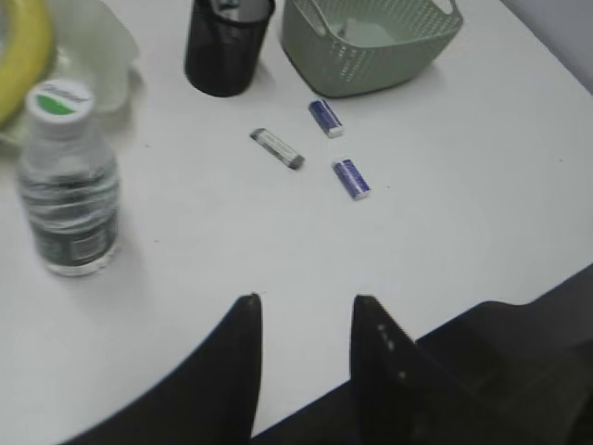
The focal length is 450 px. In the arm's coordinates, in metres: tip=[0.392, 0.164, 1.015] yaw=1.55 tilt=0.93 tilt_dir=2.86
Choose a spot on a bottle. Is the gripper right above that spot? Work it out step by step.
Bottle: pixel (69, 181)
Going straight down, the gripper lands at: (187, 419)
Error right in the image ≈ -0.092 m
Error up in the image ≈ 0.107 m
Image right, in the arm's axes = (cos(yaw), sin(yaw)) = (cos(1.55), sin(1.55)) = (0.021, 1.000)
Image up, in the arm's axes = (-sin(yaw), cos(yaw)) = (-1.000, 0.021)
Move = error right × image right + error up × image up = -0.092 × (0.021, 1.000) + 0.107 × (-1.000, 0.021) = (-0.109, -0.090) m
Target = tip + move = (0.392, 0.164) + (-0.109, -0.090) = (0.283, 0.074) m
Length of the move = √((-0.109)² + (-0.090)²) = 0.141 m
Lined up (within 0.02 m)? 0.141 ≥ 0.02, so no
